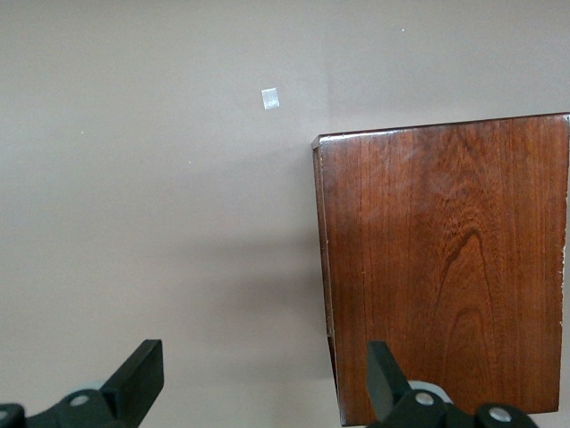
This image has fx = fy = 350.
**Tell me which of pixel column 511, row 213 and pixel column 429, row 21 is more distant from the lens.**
pixel column 429, row 21

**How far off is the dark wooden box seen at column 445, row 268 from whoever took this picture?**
It's about 374 millimetres away.

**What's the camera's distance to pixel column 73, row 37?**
Depth: 546 millimetres.

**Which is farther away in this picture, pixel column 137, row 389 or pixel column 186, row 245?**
Pixel column 186, row 245, I'd say.

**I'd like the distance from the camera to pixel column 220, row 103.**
That's 556 millimetres.

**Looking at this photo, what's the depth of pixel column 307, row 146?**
Depth: 563 millimetres.

